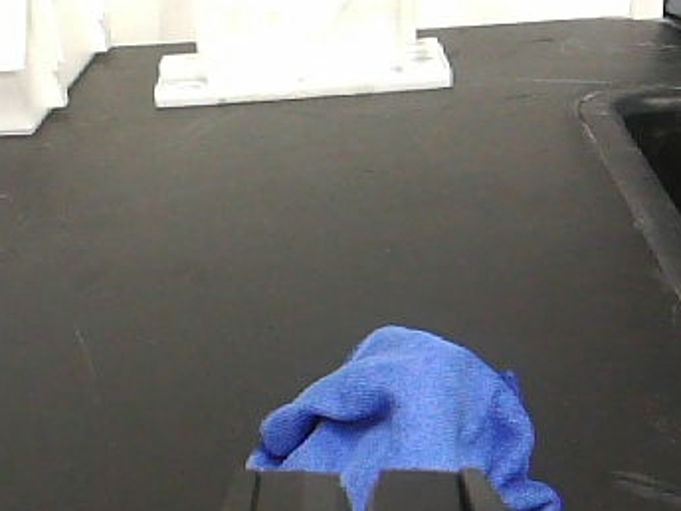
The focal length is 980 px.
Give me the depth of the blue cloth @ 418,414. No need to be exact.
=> Close to 12 in.
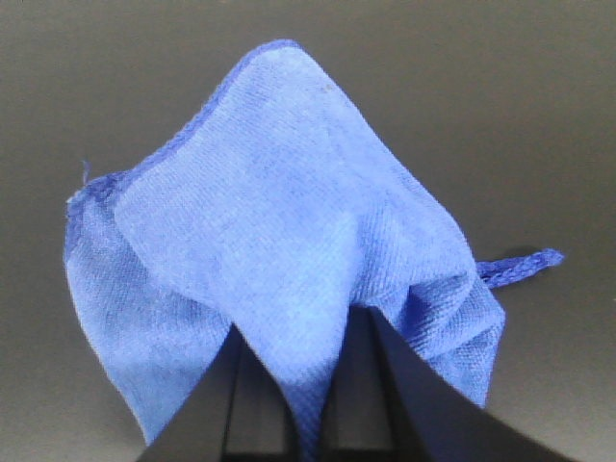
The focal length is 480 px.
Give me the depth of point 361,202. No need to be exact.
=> Close to 5 in.
